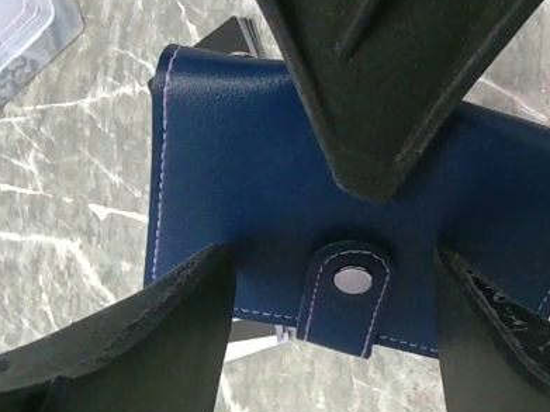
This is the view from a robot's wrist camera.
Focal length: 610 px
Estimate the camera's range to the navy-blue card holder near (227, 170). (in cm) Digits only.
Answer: 14.1
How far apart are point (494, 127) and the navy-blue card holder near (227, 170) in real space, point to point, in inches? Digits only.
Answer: 2.4
